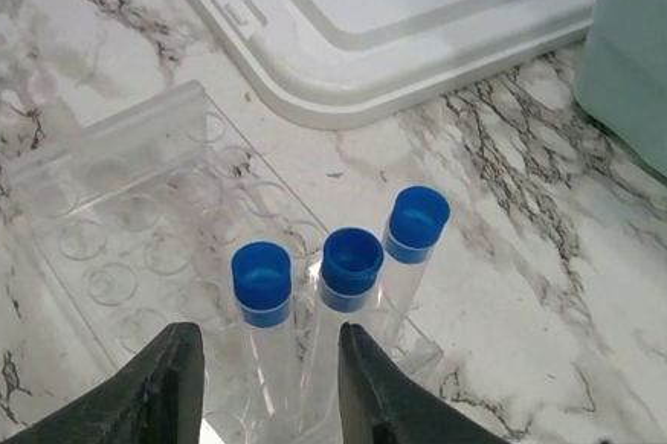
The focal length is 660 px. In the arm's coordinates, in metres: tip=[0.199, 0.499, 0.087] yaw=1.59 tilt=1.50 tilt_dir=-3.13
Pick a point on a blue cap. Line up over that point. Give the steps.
Blue cap: at (258, 264)
Spot straight below the gripper: (269, 338)
Gap right in the picture ≈ -0.003 m
Gap up in the picture ≈ 0.006 m
Picture right, in the arm's axes = (cos(yaw), sin(yaw)) = (cos(1.59), sin(1.59)) = (-0.019, 1.000)
Picture up, in the arm's axes = (-sin(yaw), cos(yaw)) = (-1.000, -0.019)
Move = gap right × picture right + gap up × picture up = -0.003 × (-0.019, 1.000) + 0.006 × (-1.000, -0.019) = (-0.006, -0.003) m
Target = tip + move = (0.199, 0.499) + (-0.006, -0.003) = (0.193, 0.496) m
Length of the move = √((-0.006)² + (-0.003)²) = 0.007 m
Lined up to begin with (within 0.02 m)? 0.007 < 0.02, so yes
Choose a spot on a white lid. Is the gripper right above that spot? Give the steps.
White lid: at (362, 28)
Spot straight below the gripper: (269, 338)
Gap right in the picture ≈ 0.041 m
Gap up in the picture ≈ 0.182 m
Picture right, in the arm's axes = (cos(yaw), sin(yaw)) = (cos(1.59), sin(1.59)) = (-0.019, 1.000)
Picture up, in the arm's axes = (-sin(yaw), cos(yaw)) = (-1.000, -0.019)
Move = gap right × picture right + gap up × picture up = 0.041 × (-0.019, 1.000) + 0.182 × (-1.000, -0.019) = (-0.183, 0.038) m
Target = tip + move = (0.199, 0.499) + (-0.183, 0.038) = (0.016, 0.537) m
Length of the move = √((-0.183)² + 0.038²) = 0.187 m
Lined up (within 0.02 m)? 0.187 ≥ 0.02, so no
